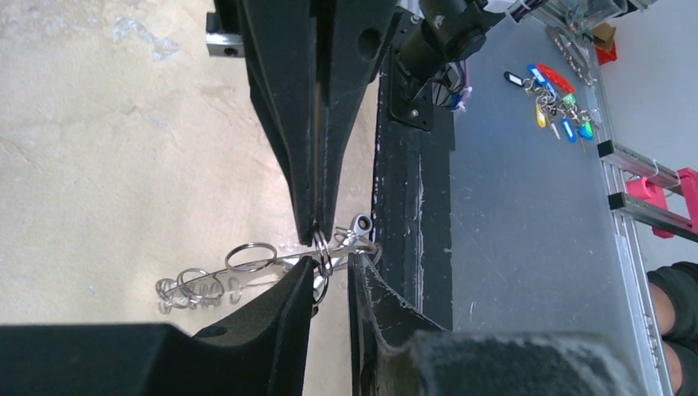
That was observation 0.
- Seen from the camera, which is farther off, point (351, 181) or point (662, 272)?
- Point (662, 272).
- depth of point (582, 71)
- Approx. 77.2 cm.
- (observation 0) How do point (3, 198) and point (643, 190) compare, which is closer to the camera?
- Point (3, 198).
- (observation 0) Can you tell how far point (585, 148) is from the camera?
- Approx. 68.2 cm.
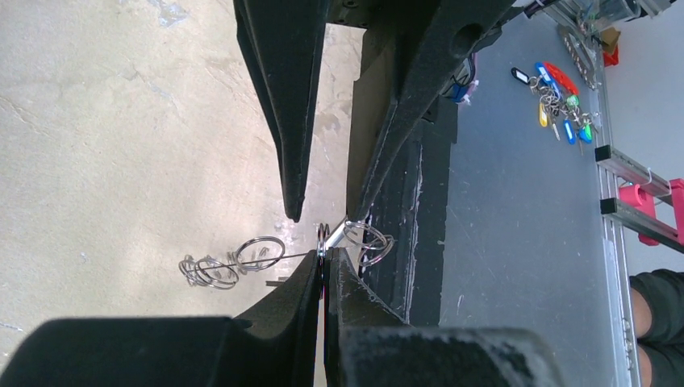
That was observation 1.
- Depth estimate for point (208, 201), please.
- Approx. 30.9 cm.
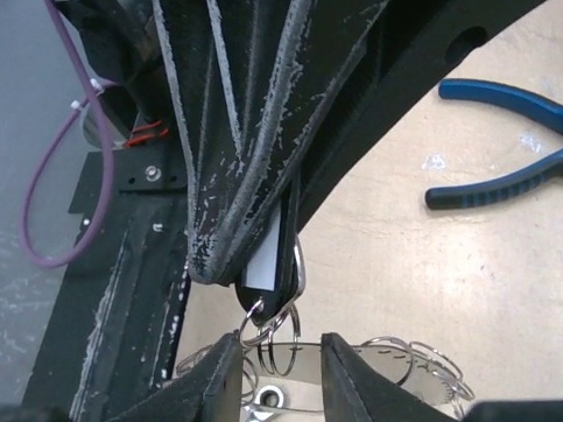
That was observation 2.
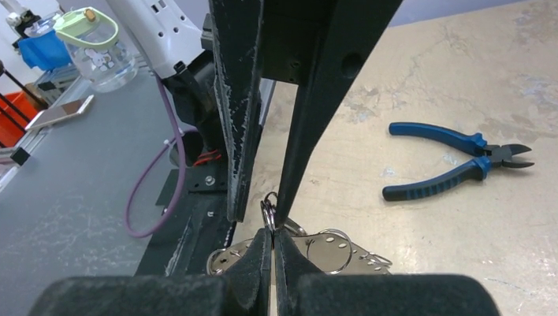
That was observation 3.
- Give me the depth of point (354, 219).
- Approx. 37.2 cm.
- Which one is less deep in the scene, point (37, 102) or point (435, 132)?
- Point (435, 132).
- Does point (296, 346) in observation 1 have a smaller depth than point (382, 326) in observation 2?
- Yes.
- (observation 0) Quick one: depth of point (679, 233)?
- Approx. 75.5 cm.
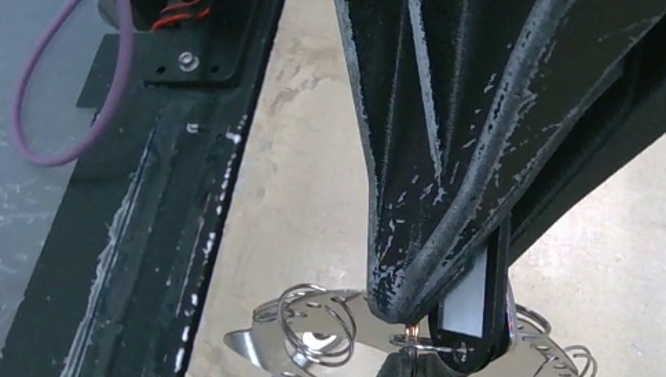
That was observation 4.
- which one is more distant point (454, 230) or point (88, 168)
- Point (88, 168).
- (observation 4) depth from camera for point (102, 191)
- Approx. 40.6 cm.
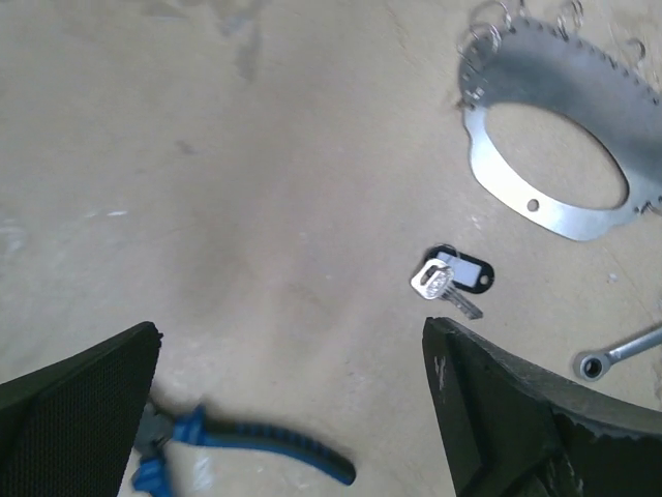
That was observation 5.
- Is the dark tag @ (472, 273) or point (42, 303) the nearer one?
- Point (42, 303).
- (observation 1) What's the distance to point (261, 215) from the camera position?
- Approx. 33.1 cm.
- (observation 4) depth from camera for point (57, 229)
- Approx. 40.1 cm.
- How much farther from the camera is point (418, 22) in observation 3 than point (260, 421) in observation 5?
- 33.0 cm.
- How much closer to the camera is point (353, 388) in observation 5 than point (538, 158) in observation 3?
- 7.7 cm.
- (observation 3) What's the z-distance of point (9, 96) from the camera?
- Approx. 217.7 cm.
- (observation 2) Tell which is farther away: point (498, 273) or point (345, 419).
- Point (498, 273).
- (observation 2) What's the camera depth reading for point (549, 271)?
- Approx. 31.6 cm.
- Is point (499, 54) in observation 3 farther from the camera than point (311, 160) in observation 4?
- Yes.
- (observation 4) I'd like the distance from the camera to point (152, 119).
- Approx. 42.8 cm.
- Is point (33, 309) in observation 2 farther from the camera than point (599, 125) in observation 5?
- Yes.
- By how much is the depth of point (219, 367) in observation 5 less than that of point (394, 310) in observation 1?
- 11.6 cm.
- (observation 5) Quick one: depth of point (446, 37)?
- Approx. 27.9 cm.
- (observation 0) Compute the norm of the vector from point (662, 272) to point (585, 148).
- Approx. 37.7 cm.
